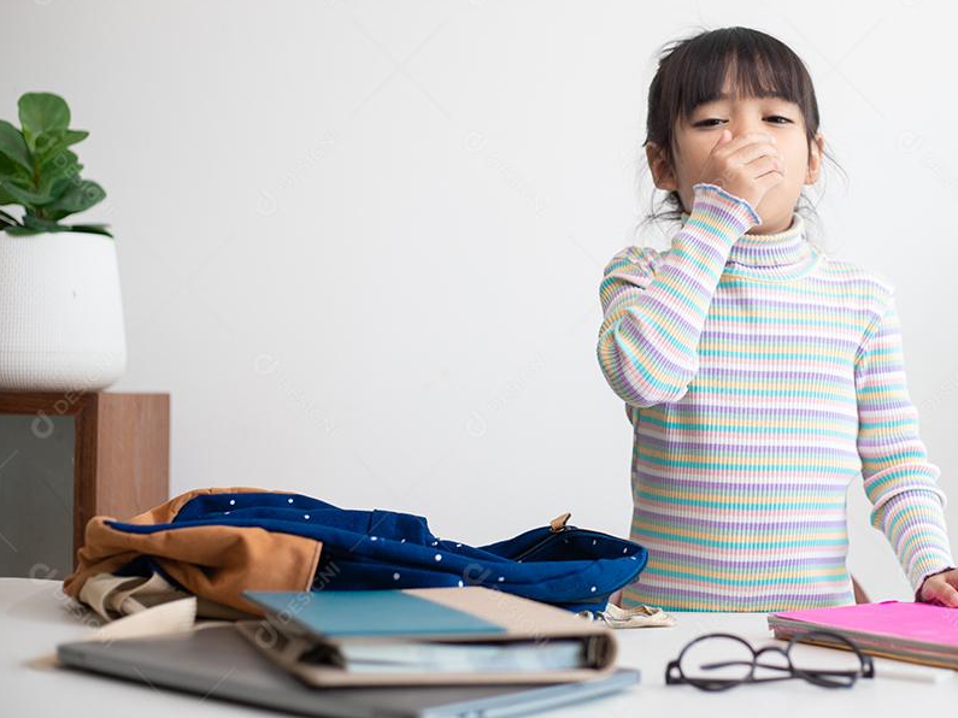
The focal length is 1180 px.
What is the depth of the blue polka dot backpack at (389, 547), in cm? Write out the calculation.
Edges: (77, 554), (646, 550)
Actual span ≈ 36.9 cm
Apparent span = sqrt((646 - 77)^2 + (554 - 550)^2) = 569 px
Distance from the camera = focal length * actual span / apparent span = 1180 * 36.9 / 569 = 76.5 cm
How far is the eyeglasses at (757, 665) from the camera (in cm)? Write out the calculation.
Edges: (666, 664), (875, 665)
Actual span ≈ 11.9 cm
Apparent span = sqrt((875 - 666)^2 + (665 - 664)^2) = 209 px
Distance from the camera = focal length * actual span / apparent span = 1180 * 11.9 / 209 = 67.2 cm
